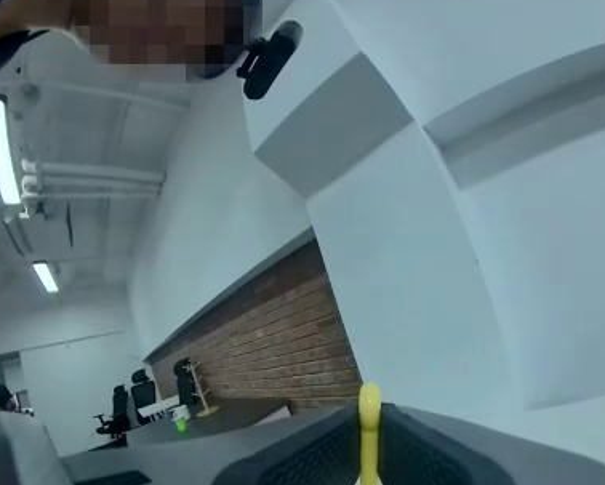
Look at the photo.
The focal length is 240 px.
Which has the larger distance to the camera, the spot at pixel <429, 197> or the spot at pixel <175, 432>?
It's the spot at pixel <175, 432>.
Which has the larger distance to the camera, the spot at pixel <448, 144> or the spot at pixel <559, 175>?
It's the spot at pixel <448, 144>.
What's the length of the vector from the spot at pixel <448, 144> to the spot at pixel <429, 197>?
The distance is about 9.9 inches.
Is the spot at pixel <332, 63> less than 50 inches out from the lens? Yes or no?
Yes.
